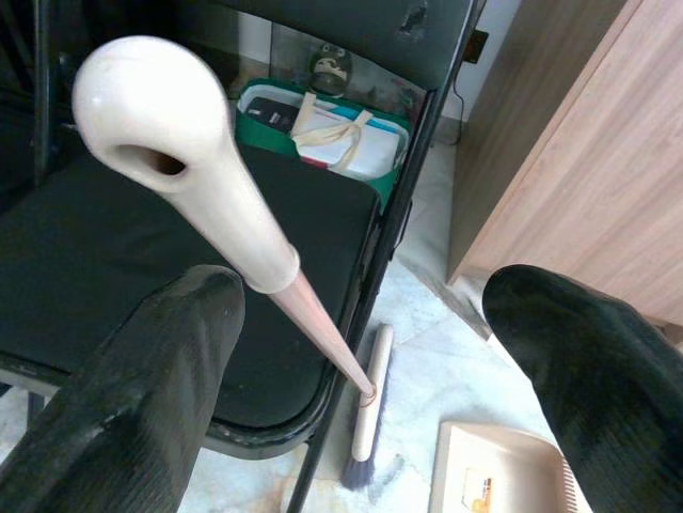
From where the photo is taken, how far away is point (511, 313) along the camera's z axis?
9.4 cm

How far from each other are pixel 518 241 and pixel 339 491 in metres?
0.579

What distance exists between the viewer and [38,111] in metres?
0.481

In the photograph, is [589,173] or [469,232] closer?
[589,173]

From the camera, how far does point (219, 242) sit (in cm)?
12.8

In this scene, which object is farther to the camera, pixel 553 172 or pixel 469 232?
pixel 469 232

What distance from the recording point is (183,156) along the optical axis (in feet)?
0.281

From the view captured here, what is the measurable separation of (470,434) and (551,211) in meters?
0.445

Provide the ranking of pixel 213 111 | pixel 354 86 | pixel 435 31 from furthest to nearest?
pixel 354 86, pixel 435 31, pixel 213 111

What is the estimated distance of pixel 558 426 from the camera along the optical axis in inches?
3.07

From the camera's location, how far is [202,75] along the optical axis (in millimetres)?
83

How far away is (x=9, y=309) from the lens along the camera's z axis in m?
0.384

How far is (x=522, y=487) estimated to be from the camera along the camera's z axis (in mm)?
767

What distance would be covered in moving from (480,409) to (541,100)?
58.7cm

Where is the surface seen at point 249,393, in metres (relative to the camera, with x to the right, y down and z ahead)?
(-0.085, 0.117, 0.378)

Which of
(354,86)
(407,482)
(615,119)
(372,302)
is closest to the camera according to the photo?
(372,302)

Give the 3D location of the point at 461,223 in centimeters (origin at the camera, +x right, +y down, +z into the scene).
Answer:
(27.4, -8.6, 103.0)

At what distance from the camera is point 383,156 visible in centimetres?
89.2

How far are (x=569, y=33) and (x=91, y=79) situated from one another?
802 mm

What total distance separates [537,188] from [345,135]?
39.4 centimetres

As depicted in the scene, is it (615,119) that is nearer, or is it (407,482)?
(615,119)

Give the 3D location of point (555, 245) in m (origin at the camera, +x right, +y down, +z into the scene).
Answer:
(0.420, -0.030, 0.866)

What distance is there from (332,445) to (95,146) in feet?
2.512
